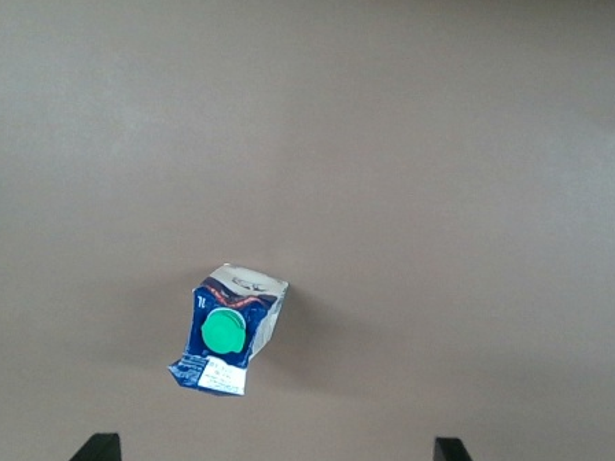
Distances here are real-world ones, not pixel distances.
Measured point to point, the spot at pixel (117, 41) and the spot at pixel (448, 279) are 44.8 cm apart.
The photo places the spot at pixel (391, 80) at a depth of 58.2 cm.
Seen from the camera, the spot at pixel (448, 279) lies at a depth of 58.5 cm.
From the lens, the spot at pixel (50, 257) is about 60.2 cm away.
